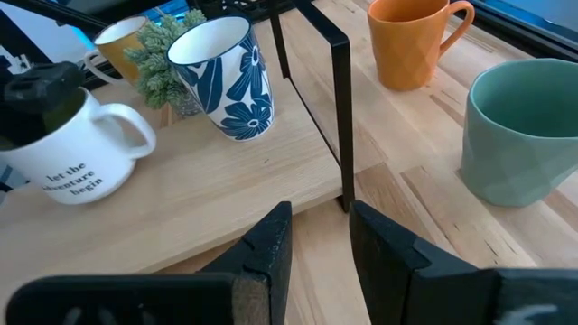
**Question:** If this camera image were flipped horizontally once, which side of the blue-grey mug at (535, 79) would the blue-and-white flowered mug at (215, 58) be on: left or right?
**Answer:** right

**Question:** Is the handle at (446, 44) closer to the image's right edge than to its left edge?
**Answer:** yes

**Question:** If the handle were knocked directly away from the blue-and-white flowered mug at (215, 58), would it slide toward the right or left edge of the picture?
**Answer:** right

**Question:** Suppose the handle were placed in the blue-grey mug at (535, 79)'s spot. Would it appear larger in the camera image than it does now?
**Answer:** yes

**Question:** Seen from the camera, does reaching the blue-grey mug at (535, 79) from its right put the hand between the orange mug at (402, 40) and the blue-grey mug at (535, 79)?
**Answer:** no

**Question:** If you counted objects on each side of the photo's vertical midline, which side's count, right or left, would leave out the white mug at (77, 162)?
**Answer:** right

